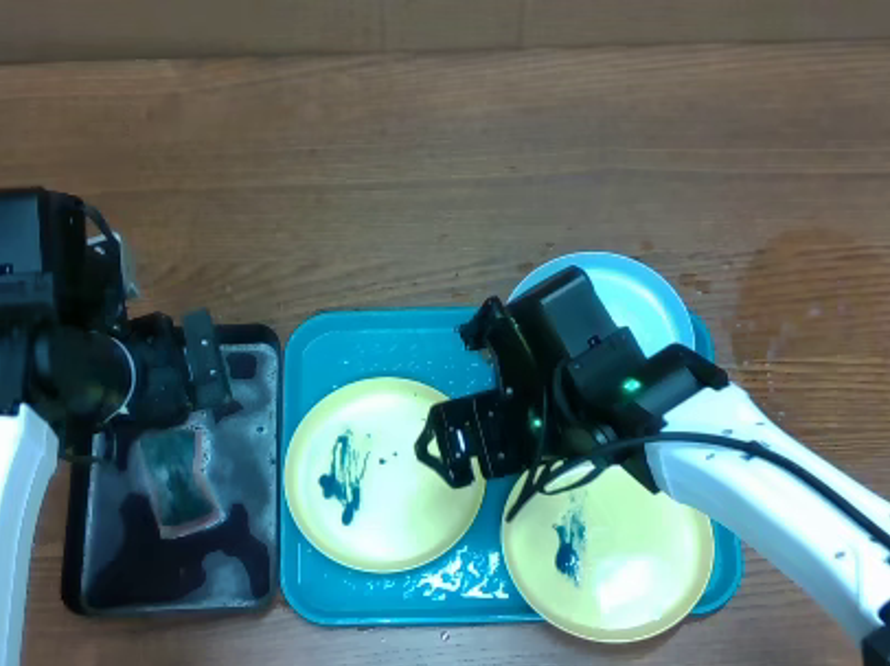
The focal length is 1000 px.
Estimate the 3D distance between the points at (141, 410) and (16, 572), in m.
0.204
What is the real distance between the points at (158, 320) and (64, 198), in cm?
11.2
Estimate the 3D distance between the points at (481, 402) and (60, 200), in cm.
32.8
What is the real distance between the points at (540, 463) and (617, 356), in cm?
13.7
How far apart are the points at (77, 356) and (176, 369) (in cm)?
12.7
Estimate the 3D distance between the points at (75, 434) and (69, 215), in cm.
15.9
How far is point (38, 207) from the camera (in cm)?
54.1
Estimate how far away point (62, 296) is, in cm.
56.7
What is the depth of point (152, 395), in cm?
65.2
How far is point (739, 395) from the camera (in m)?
0.573
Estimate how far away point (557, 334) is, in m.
0.656
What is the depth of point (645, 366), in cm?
61.9
